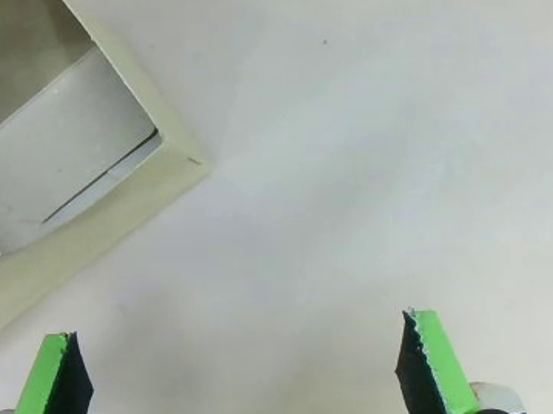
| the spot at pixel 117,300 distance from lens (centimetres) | 24 |
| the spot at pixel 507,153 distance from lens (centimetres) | 24 |
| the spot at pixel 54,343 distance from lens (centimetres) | 12 |
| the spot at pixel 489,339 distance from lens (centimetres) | 23 |
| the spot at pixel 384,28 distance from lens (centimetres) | 24 |
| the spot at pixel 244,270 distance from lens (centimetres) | 24 |
